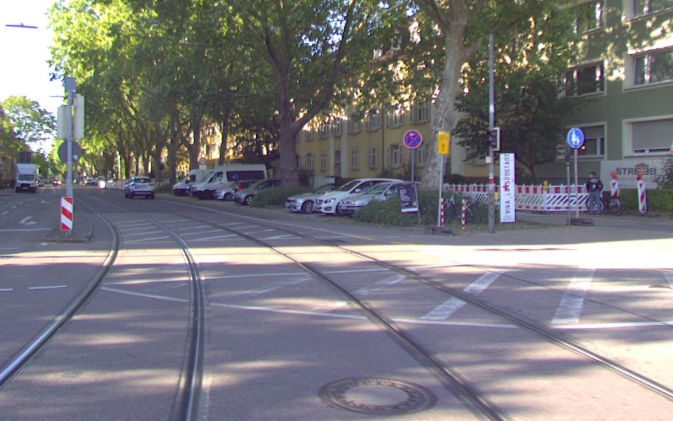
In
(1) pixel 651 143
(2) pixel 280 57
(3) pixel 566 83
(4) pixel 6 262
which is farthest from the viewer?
(2) pixel 280 57

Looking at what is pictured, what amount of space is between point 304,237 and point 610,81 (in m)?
19.0

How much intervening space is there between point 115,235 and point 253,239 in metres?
4.58

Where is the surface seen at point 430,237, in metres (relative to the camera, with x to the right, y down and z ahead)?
(2.55, 0.72, 18.45)

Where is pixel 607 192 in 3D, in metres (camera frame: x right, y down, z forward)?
(10.51, -0.73, 26.53)

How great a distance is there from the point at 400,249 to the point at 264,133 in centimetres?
5635

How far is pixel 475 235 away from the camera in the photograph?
62.7 feet

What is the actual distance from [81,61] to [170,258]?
187 ft

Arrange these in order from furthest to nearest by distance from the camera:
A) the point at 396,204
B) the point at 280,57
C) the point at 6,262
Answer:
the point at 280,57
the point at 396,204
the point at 6,262

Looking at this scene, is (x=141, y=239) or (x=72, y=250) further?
(x=141, y=239)

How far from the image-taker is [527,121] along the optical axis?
2974 cm

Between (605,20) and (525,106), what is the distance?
492 cm

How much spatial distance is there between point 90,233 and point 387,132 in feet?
109

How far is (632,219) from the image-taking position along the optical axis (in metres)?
22.9

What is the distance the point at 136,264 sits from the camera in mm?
12134

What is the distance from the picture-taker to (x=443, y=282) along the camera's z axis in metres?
9.84

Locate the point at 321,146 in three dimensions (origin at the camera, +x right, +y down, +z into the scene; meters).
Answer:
(-1.45, -5.85, 61.14)

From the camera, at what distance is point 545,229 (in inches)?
785

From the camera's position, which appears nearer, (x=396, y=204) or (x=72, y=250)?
(x=72, y=250)

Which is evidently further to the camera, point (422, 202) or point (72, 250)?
point (422, 202)

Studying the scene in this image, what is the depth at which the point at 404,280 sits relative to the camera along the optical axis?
10104mm

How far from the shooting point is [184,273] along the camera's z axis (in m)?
10.8

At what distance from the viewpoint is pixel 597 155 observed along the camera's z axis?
103 feet
